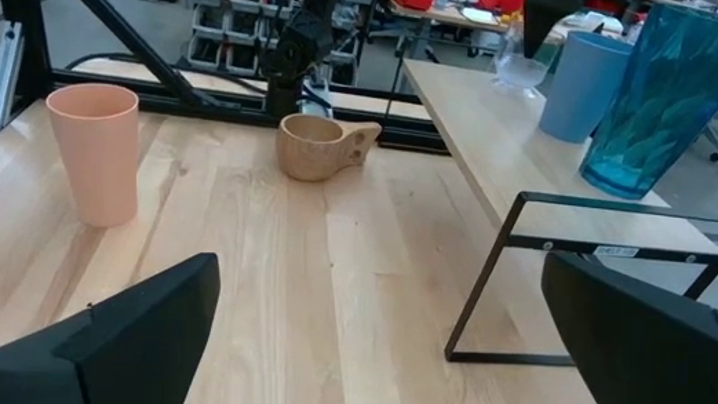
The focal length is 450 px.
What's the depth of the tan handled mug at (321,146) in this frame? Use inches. 22.3 inches.
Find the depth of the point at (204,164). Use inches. I'd estimate 22.8 inches.
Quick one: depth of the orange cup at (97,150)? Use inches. Approximately 15.5 inches.
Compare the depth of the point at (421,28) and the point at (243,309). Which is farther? The point at (421,28), it's more distant.
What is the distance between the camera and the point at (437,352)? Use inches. It's roughly 16.4 inches from the lens.
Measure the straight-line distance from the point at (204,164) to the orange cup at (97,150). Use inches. That's roughly 7.4 inches.
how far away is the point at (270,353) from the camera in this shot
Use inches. Approximately 14.8 inches.
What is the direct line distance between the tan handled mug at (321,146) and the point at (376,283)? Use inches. approx 7.6 inches
